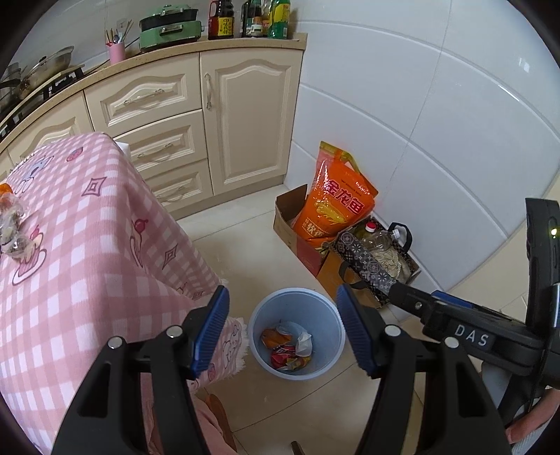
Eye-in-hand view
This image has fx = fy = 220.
Operator: is the orange-printed bag at (341, 196) over 0.11 meters wide
Reply YES or NO.
Robot: YES
Operator: Which has the larger depth value, the orange-printed bag at (341, 196) or the blue bin at (308, 308)?
Robot: The orange-printed bag
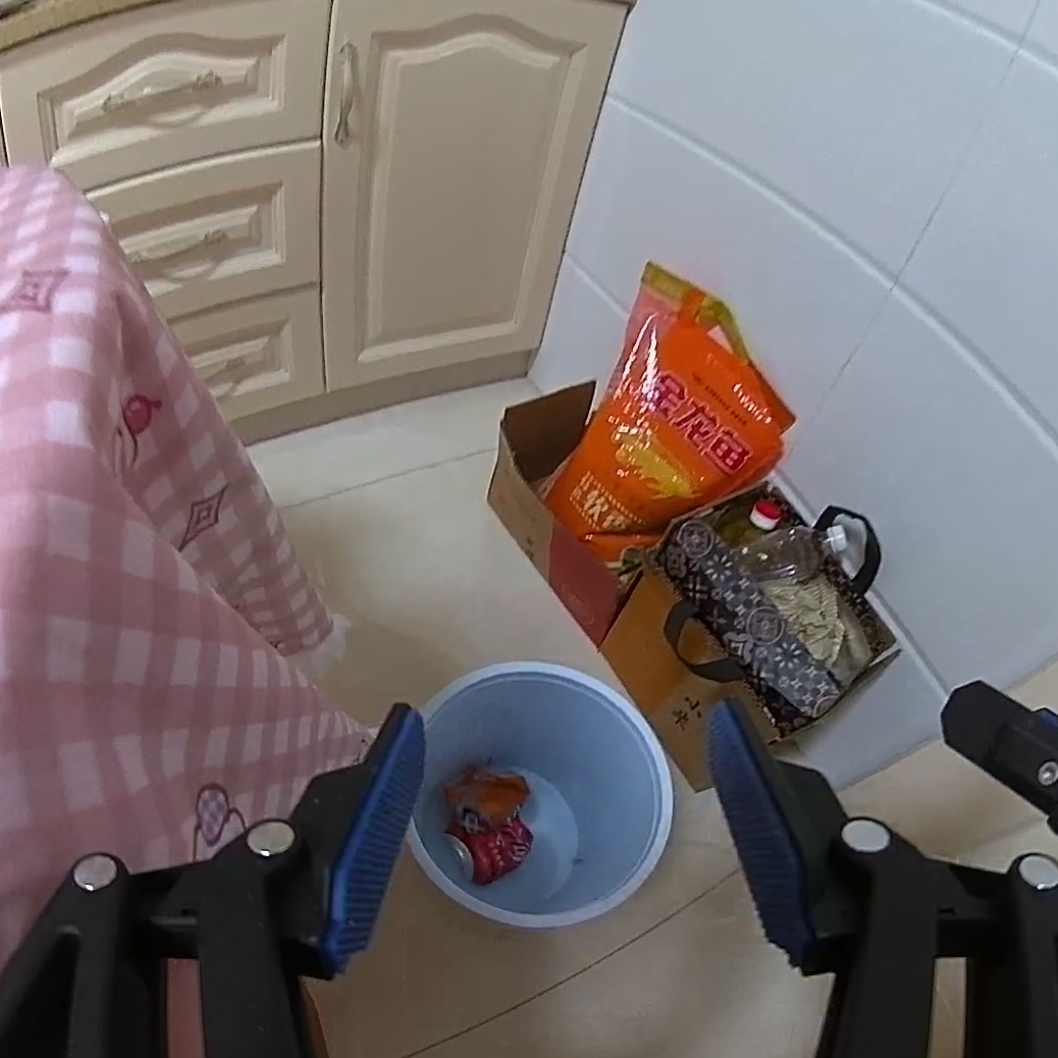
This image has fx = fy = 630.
Operator: is the orange snack wrapper at (690, 424) over 0.5 meters wide
Reply YES or NO.
Robot: NO
